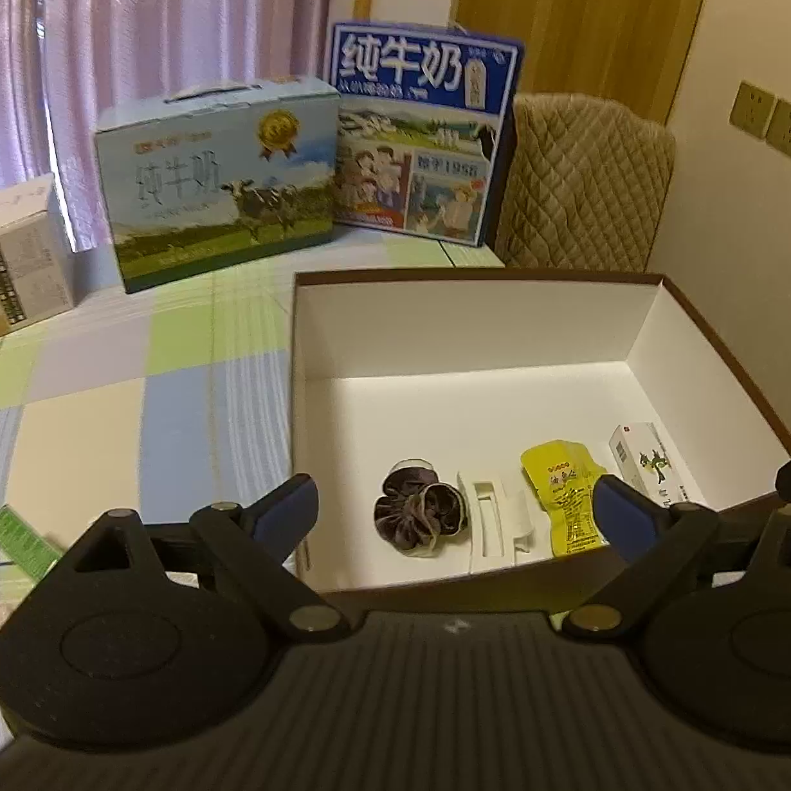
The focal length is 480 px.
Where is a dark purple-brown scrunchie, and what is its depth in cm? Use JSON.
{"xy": [420, 516], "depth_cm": 30.3}
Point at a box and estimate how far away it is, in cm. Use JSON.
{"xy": [714, 354], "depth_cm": 37.7}
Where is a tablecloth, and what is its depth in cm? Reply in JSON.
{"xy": [116, 393], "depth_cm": 37.1}
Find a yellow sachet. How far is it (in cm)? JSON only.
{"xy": [566, 496], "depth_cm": 35.8}
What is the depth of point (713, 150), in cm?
75.5
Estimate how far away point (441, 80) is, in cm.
49.1
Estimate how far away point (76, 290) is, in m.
0.453
